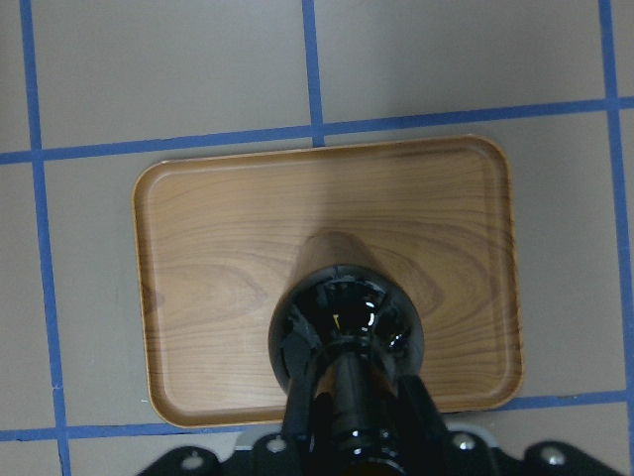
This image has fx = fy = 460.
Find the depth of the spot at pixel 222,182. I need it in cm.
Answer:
About 38.6 centimeters from the camera.
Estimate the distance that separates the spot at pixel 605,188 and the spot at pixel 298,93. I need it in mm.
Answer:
roughly 266 millimeters
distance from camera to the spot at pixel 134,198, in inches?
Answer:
I'd estimate 15.0 inches.
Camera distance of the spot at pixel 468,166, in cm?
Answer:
The camera is 37.9 centimeters from the spot at pixel 468,166.
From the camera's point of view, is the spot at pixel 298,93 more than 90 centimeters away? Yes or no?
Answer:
No.
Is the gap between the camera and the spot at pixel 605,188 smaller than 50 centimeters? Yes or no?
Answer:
Yes.
